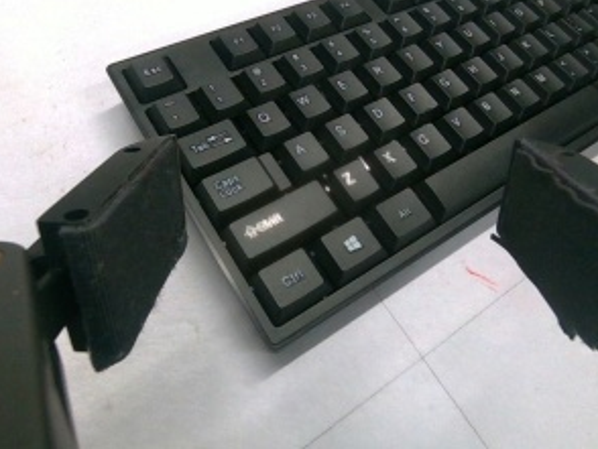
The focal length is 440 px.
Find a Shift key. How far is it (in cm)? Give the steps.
Pixel: (275, 228)
Edge pixels: (230, 252), (329, 200)
Apparent size = sqrt((329 - 230)^2 + (252 - 200)^2) = 112 px
True size: about 3.8 cm
Distance from the camera = focal length * true size / apparent size = 440 * 3.8 / 112 = 14.9 cm
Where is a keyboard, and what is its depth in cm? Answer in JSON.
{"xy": [346, 108], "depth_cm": 17.8}
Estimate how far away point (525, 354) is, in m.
0.156
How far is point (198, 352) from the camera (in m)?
0.140
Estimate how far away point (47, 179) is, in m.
0.164
